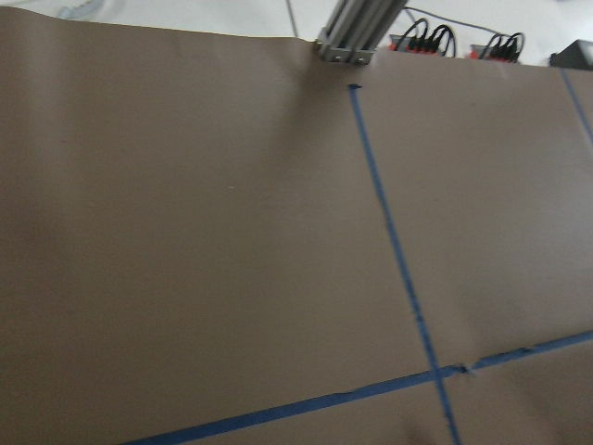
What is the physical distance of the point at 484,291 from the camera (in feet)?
1.601

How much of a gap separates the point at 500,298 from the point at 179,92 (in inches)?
16.56

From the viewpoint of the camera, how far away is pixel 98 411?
1.091 feet

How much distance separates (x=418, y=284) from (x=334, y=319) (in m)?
0.108

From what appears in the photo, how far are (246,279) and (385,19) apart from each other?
1.051 feet

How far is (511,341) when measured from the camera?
1.564 ft

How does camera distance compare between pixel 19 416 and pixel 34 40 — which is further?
pixel 34 40

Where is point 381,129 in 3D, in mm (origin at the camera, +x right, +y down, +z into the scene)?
(102, -115, 519)

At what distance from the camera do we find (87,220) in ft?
1.237

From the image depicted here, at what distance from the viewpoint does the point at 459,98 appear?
582mm

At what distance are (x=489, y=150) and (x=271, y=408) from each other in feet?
1.390

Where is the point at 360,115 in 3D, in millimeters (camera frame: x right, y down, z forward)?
(77, -131, 516)

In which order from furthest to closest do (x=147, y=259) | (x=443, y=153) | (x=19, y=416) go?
(x=443, y=153) → (x=147, y=259) → (x=19, y=416)

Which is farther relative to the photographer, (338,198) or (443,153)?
(443,153)

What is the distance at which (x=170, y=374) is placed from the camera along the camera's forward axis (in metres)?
0.357

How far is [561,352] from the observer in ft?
1.619

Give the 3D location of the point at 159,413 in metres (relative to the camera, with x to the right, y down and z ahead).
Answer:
(-0.110, 0.151, 0.345)

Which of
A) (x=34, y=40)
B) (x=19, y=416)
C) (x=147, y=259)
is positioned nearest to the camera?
(x=19, y=416)

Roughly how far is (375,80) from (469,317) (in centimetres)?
30.6

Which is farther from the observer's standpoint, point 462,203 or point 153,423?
point 462,203

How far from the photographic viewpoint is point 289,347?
396 millimetres

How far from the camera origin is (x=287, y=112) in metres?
0.483

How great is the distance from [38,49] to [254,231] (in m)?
0.272
